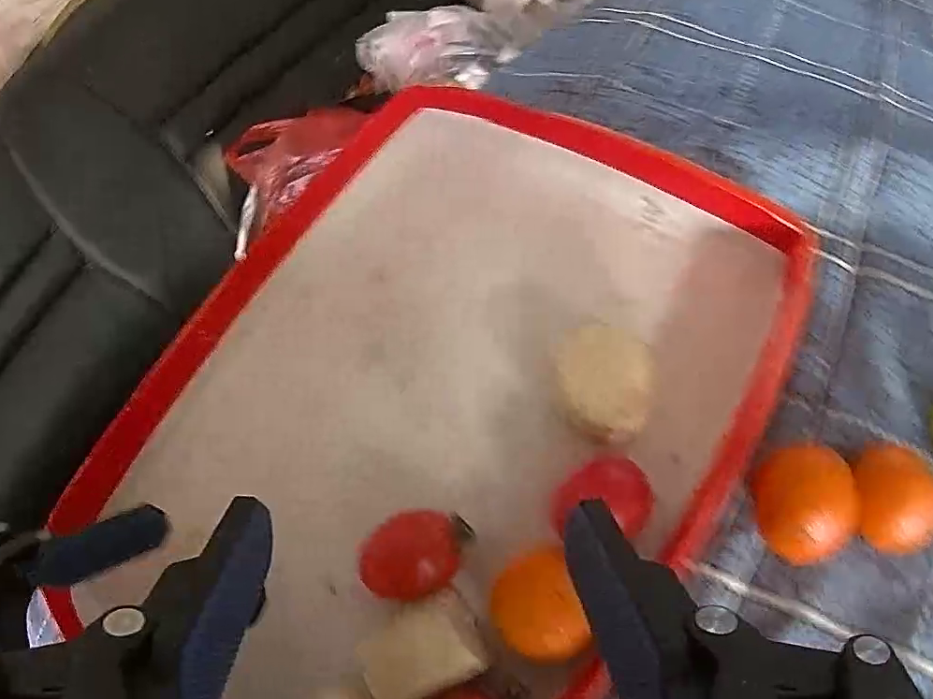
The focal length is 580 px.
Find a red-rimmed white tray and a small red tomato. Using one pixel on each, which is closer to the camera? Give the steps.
Red-rimmed white tray: pixel (365, 371), depth: about 23.2 cm
Small red tomato: pixel (412, 557), depth: about 16.7 cm
Comparison: 16.7 < 23.2
Closer: small red tomato
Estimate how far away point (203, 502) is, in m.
0.23
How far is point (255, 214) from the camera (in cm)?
74.9
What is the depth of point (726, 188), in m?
0.19
